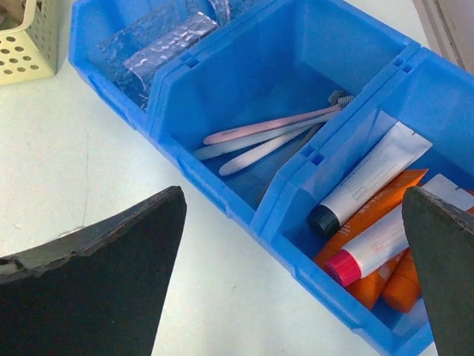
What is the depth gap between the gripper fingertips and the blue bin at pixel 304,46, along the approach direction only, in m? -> 0.321 m
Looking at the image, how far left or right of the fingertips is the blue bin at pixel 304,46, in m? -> 0.014 m to the right
